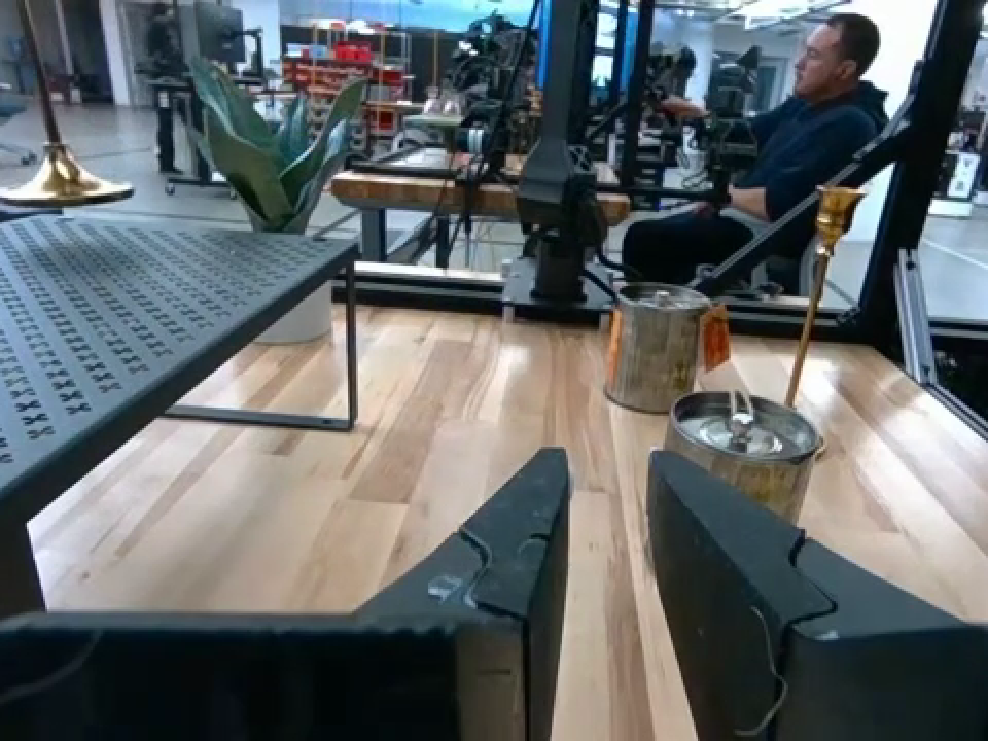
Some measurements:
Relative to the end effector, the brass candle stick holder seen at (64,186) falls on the left.
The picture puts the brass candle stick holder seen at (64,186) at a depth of 39.6 centimeters.
